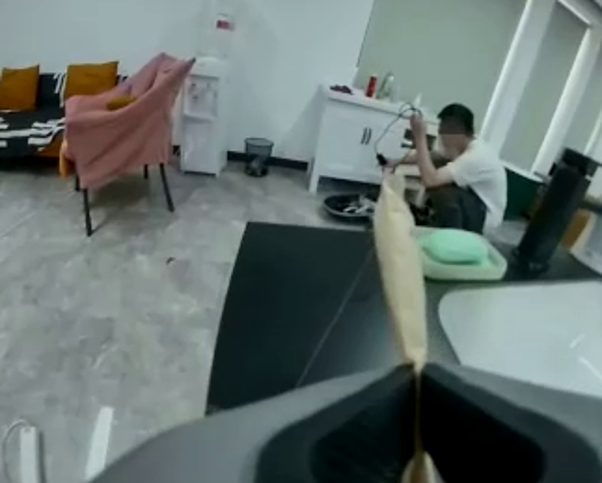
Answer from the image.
In this image, the depth of pixel column 537, row 110 is roughly 226.6 cm.
Weighing pixel column 461, row 262 against pixel column 246, row 55 for camera distance, the nearer is pixel column 461, row 262.
The estimated depth of pixel column 584, row 353 from the camera is 21.5 cm.
Comparing pixel column 235, row 351 with pixel column 528, row 15, the object at greater depth is pixel column 528, row 15.
Pixel column 340, row 347 lies at roughly 20.9 cm from the camera.
A string stretched from pixel column 537, row 110 to pixel column 246, row 55 would measure 312.8 cm.
